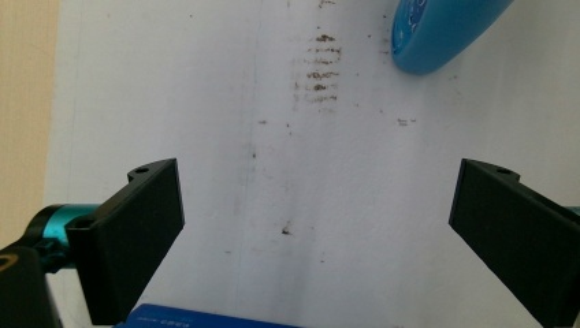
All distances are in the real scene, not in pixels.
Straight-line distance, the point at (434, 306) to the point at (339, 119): 0.186m.
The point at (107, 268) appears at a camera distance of 0.065m.
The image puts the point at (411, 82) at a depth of 0.264m.
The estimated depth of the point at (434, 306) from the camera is 0.261m.
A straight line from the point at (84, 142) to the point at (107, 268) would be 0.278m long.
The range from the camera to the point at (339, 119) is 0.268m.
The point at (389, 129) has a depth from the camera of 0.265m.
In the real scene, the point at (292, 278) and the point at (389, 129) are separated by 0.161m, point to point.
